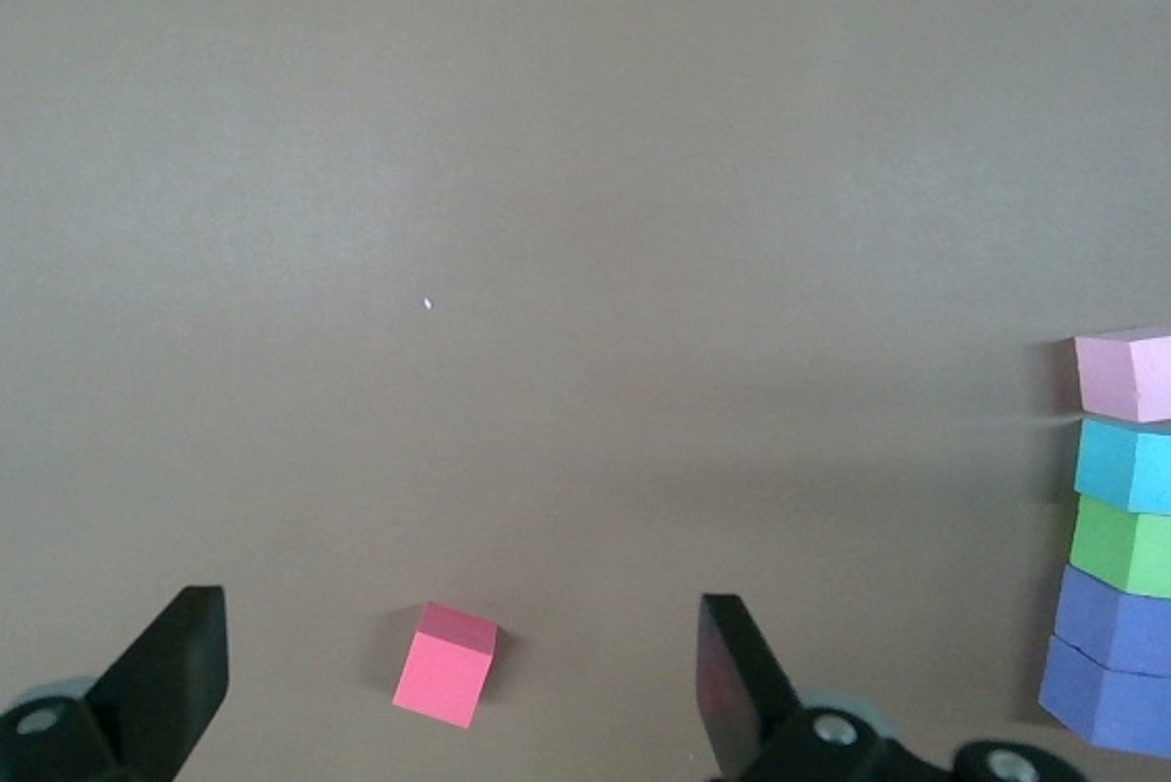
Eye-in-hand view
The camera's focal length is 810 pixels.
Input: Any idea how wide the pink block at pixel [446, 673] is? Measure in centimeters.
Output: 6.0 cm
Input: Tell me the distance between the camera and the green block at pixel [1122, 548]. Measure in centimeters.
Output: 58.8 cm
Input: Along the viewing direction, how far away is the purple block at pixel [1118, 710]? Measure in centimeters.
Output: 58.7 cm
Input: Say the depth of the light blue block at pixel [1122, 471]. Measure in centimeters.
Output: 58.3 cm
